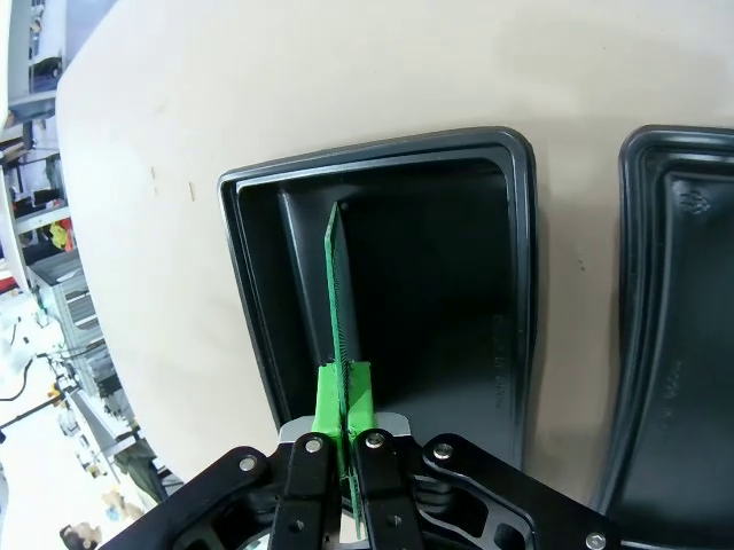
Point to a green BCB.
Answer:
(341, 298)

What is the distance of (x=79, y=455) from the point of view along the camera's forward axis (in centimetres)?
165.8

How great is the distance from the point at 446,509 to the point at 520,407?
48 mm

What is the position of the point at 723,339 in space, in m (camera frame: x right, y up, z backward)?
(0.116, -0.018, -0.100)

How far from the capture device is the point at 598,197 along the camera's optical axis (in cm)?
11.8

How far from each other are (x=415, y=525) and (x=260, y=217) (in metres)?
0.15

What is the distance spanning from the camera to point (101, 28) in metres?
0.28

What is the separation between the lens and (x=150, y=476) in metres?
2.23

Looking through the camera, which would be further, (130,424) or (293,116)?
(130,424)

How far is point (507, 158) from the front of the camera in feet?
0.34

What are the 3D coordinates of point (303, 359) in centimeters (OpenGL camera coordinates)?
(-3.4, -3.9, -21.5)

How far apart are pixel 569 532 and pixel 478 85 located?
134 mm

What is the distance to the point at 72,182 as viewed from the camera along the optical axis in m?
0.42

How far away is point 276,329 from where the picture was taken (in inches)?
7.95

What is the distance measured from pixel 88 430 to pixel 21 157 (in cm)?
330.2

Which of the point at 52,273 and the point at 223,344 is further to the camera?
the point at 52,273

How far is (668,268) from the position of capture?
0.11 meters

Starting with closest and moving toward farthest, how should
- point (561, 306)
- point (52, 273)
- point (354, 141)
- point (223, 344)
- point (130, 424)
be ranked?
point (561, 306), point (354, 141), point (223, 344), point (52, 273), point (130, 424)
